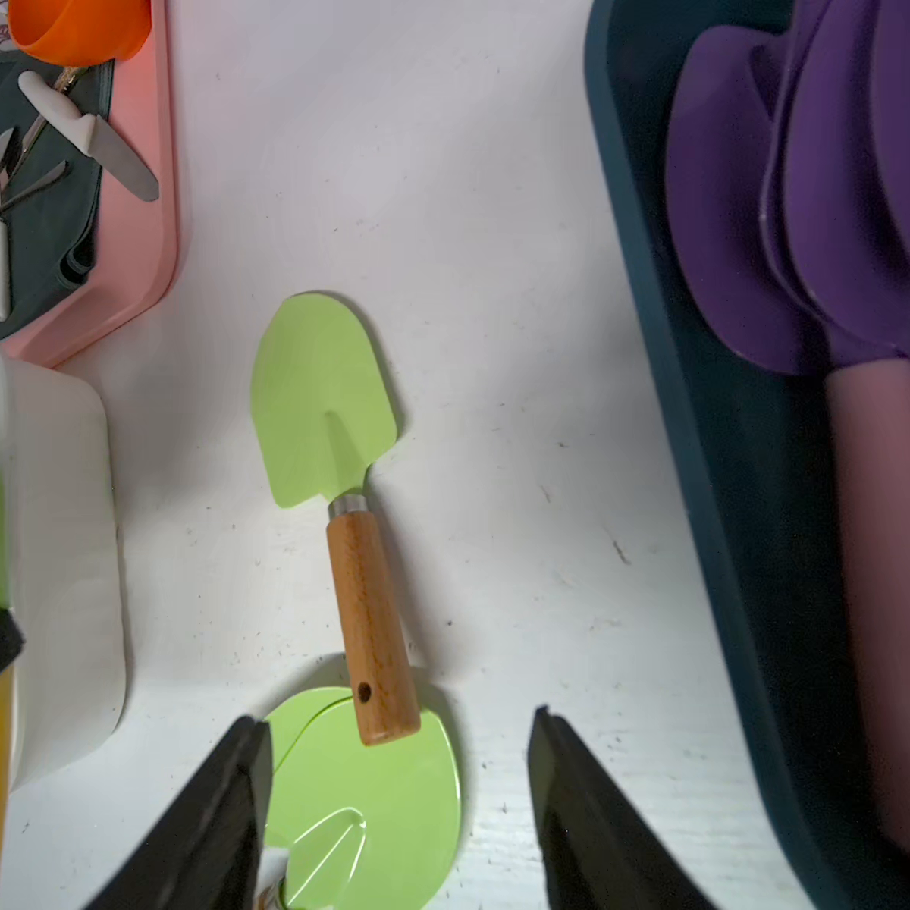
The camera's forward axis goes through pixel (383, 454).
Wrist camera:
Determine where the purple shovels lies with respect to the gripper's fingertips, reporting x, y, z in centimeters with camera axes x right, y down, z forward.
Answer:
(10.6, -9.8, 2.5)
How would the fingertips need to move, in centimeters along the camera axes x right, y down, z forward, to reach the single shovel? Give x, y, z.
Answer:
(-2.8, -6.8, 14.4)
